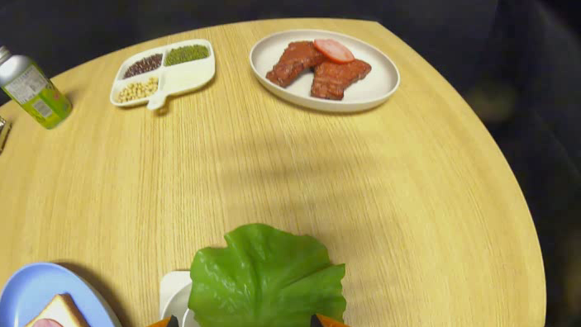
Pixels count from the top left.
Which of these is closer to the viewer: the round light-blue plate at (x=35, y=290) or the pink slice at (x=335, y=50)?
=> The round light-blue plate.
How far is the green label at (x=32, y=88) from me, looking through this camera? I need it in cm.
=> I'd say 24.4 cm.
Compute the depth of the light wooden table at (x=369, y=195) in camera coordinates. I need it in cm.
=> About 26.1 cm.
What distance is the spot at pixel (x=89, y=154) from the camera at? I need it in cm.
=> Its depth is about 28.3 cm.
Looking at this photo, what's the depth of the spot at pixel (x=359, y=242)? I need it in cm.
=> Maybe 23.3 cm.
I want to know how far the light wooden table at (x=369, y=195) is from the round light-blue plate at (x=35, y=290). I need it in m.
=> Around 0.379 m, point to point.
